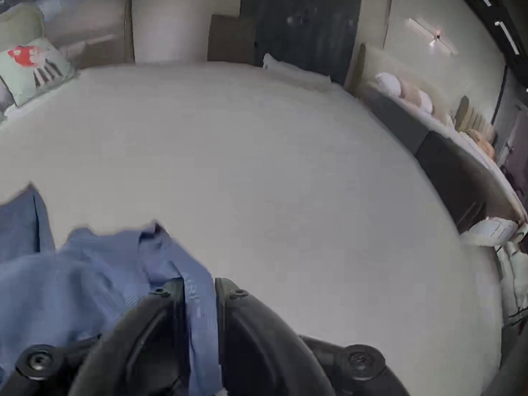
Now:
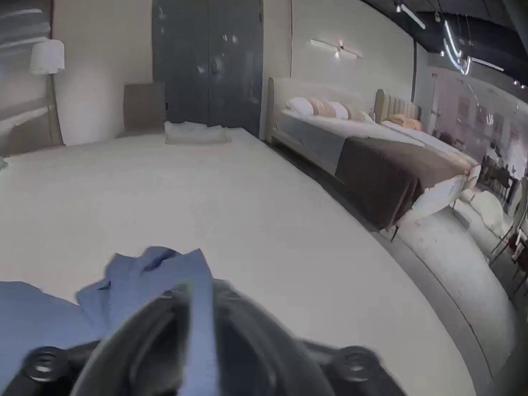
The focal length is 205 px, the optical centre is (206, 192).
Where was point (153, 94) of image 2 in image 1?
[242, 29]
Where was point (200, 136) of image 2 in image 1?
[299, 78]
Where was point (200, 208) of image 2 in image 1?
[316, 143]
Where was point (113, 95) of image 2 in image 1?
[196, 25]
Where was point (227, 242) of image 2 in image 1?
[347, 182]
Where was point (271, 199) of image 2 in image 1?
[378, 158]
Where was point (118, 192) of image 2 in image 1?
[223, 107]
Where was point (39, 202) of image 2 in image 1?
[126, 104]
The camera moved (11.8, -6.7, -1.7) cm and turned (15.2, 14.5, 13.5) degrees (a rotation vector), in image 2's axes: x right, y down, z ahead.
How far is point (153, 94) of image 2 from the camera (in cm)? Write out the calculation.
Same point in image 1: (242, 29)
Lens distortion: too large to triangulate
Estimated depth ≈ 163.0 cm
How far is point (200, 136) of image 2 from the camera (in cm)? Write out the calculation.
Same point in image 1: (299, 78)
Lens distortion: too large to triangulate
Estimated depth ≈ 91.4 cm
